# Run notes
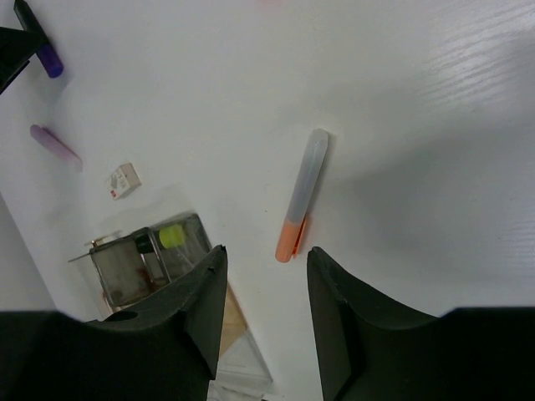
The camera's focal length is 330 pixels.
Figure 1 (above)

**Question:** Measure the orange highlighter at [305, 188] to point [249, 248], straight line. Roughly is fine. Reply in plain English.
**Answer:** Approximately 11 centimetres.

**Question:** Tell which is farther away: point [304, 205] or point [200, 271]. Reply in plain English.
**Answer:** Point [304, 205].

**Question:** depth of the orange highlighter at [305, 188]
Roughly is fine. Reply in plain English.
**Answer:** I'd estimate 26 centimetres.

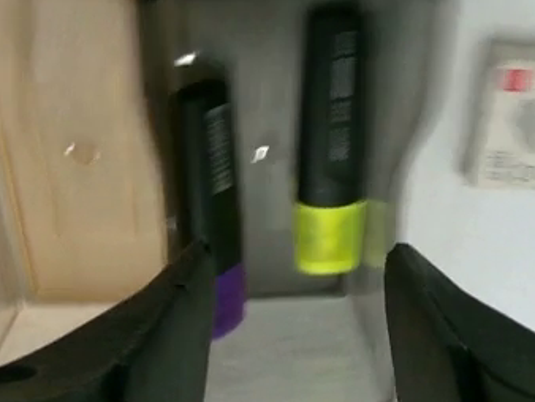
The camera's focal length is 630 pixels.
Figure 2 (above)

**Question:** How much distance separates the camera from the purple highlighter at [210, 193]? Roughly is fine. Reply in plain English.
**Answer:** Its depth is about 23 centimetres.

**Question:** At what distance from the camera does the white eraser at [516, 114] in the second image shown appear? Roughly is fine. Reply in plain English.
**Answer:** The depth is 22 centimetres.

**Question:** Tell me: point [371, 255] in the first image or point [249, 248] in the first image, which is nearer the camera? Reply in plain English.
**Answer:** Point [371, 255] in the first image is closer to the camera.

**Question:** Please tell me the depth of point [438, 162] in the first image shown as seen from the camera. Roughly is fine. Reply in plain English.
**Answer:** 21 centimetres or so.

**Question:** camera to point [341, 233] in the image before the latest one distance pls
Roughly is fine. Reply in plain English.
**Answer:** Somewhere near 27 centimetres.

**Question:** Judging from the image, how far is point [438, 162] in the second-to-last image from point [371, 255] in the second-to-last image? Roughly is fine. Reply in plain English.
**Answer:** Around 9 centimetres.

